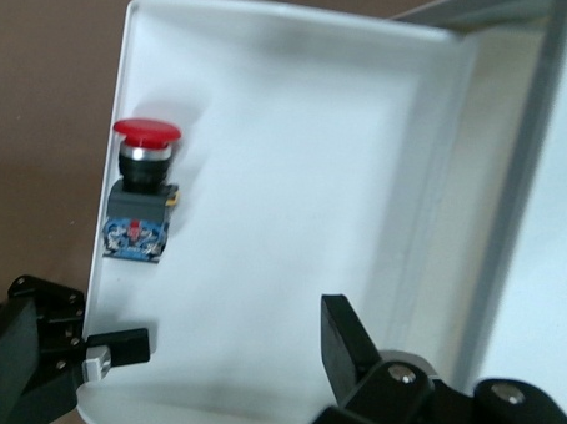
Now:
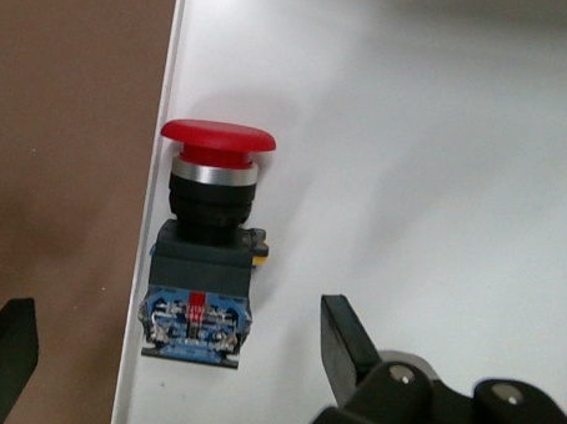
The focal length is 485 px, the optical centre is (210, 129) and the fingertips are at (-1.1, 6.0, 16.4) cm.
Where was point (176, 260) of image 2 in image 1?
[122, 202]
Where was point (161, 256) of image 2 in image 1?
[113, 200]
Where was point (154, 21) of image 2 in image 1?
[113, 23]
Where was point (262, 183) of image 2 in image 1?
[176, 156]
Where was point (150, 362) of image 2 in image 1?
[108, 260]
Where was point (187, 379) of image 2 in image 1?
[130, 270]
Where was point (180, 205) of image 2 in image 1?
[124, 170]
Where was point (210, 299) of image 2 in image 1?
[142, 224]
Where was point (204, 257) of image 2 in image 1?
[138, 201]
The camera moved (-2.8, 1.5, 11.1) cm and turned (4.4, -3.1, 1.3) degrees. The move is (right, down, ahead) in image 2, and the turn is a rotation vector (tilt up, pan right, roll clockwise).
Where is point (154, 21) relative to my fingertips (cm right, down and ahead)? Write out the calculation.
Match in image 1: (113, 23)
Lens distortion: small
Without the rotation = (113, 23) rotated by (-4.4, 3.1, -1.3) degrees = (139, 64)
Shift in y = 64 − 21 = 43 px
Pixels from centre = 64 − 129 = -65 px
Depth = (focal length × move down − pixels from centre × move ahead) / shift = (485 × 1.5 − (-65) × 11.1) / 43 = (727.5 − (-721.5)) / 43 = 1449 / 43 = 33.7 cm
Right of the camera = (x − centre x) × depth / focal length = (154 − 210) × 33.7 / 485 = -3.9 cm
Down from the camera = (y − centre y) × depth / focal length = (21 − 129) × 33.7 / 485 = -7.5 cm
From the fingertips = (right, down, depth) − fingertips = (-3.9, -7.5, 33.7) − (-1.1, 6.0, 16.4) = (-2.8, -13.5, 17.3) cm
If I closed now, would that point be between the fingertips? no
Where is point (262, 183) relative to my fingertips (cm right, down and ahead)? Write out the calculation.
Match in image 1: (176, 156)
Lens distortion: small
Without the rotation = (176, 156) rotated by (-4.4, 3.1, -1.3) degrees = (203, 194)
Shift in x = 203 − 262 = -59 px
Pixels from centre = 203 − 210 = -7 px
Depth = (focal length × move right − pixels from centre × move ahead) / shift = (485 × (-2.8) − (-7) × 11.1) / (-59) = (-1358 − (-77.7)) / (-59) = -1280.3 / (-59) = 21.7 cm
Right of the camera = (x − centre x) × depth / focal length = (262 − 210) × 21.7 / 485 = 2.3 cm
Down from the camera = (y − centre y) × depth / focal length = (183 − 129) × 21.7 / 485 = 2.4 cm
From the fingertips = (right, down, depth) − fingertips = (2.3, 2.4, 21.7) − (-1.1, 6.0, 16.4) = (3.4, -3.6, 5.3) cm
If I closed now, would that point be between the fingertips? no
